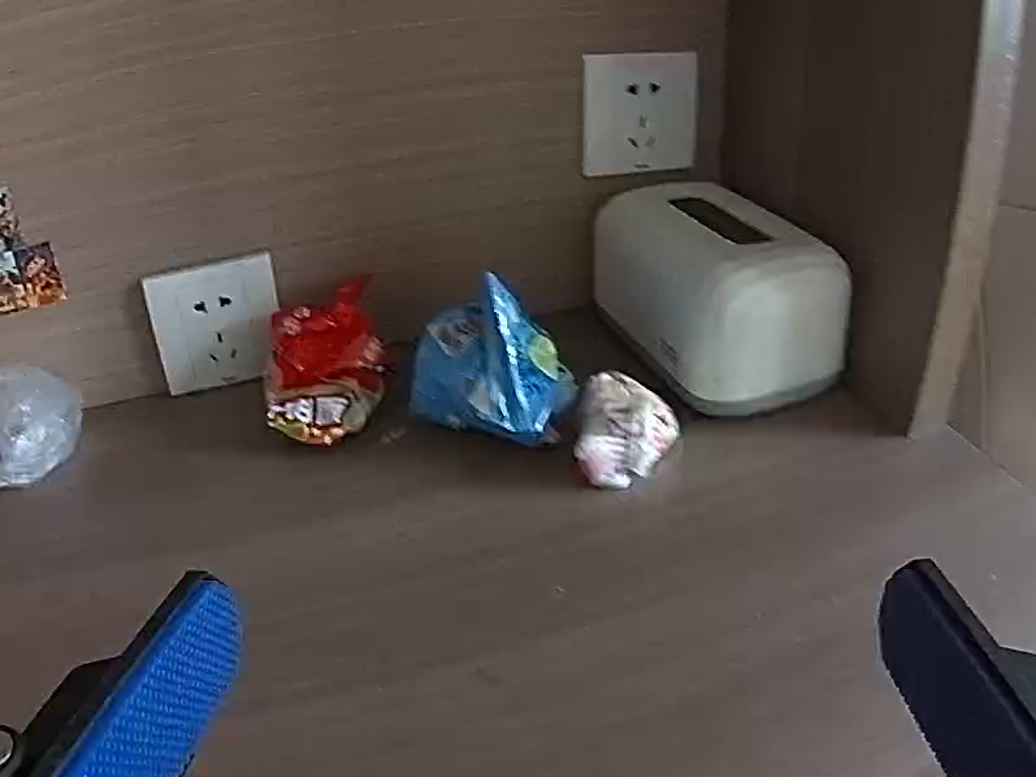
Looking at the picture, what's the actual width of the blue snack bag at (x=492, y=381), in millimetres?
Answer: ~77 mm
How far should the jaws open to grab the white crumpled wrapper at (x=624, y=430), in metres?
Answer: ~0.050 m
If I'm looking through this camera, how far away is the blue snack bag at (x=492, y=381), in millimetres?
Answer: ~407 mm
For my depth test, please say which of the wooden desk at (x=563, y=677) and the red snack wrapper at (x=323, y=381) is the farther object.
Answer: the red snack wrapper
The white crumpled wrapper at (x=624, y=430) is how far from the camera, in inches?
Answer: ~15.6 in
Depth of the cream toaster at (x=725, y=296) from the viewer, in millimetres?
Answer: ~417 mm
